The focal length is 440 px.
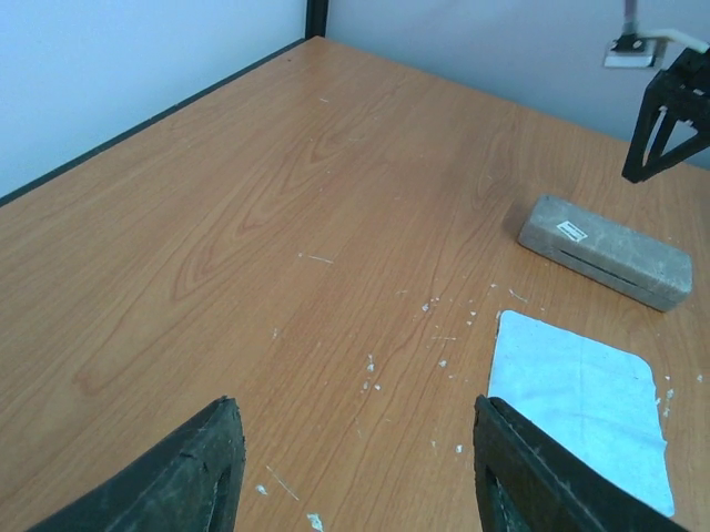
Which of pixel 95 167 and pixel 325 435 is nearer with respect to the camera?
pixel 325 435

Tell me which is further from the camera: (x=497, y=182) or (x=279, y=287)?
(x=497, y=182)

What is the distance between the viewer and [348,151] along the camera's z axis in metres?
0.538

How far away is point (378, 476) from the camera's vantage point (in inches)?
11.11

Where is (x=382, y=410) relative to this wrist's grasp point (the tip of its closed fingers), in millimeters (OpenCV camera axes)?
(21, 69, 219)

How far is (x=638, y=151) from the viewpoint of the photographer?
36.0 centimetres

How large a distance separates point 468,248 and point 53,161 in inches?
17.66

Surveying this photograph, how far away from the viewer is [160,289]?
1.171ft

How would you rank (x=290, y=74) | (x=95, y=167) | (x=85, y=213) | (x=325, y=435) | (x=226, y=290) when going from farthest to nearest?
(x=290, y=74) > (x=95, y=167) > (x=85, y=213) > (x=226, y=290) > (x=325, y=435)

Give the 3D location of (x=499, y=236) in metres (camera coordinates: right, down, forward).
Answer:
(0.160, -0.033, 0.467)

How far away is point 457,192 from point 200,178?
0.291 meters

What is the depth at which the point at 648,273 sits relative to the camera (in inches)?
16.05

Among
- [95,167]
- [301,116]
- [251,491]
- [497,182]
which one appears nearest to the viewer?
[251,491]

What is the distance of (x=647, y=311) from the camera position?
42.2 centimetres

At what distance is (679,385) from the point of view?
366 mm

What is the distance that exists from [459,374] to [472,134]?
0.391 meters

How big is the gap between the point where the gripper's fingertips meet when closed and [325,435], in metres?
0.217

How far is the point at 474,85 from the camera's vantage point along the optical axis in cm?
75.6

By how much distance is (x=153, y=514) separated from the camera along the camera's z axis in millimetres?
60

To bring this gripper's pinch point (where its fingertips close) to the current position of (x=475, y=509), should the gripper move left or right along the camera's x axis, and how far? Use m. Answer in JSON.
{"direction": "right", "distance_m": 0.078}

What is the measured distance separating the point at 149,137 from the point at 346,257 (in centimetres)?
28.1

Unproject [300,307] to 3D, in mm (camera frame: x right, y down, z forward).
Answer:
(-43, 34, 365)

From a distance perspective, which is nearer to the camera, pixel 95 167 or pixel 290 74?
pixel 95 167

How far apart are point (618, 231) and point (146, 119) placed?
1.865 feet

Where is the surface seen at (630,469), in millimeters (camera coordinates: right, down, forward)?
(201, 146, 309)

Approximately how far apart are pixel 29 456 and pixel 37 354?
0.074 m

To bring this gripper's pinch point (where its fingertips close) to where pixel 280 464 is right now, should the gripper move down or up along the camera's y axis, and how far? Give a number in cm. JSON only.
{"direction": "down", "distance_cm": 9.2}
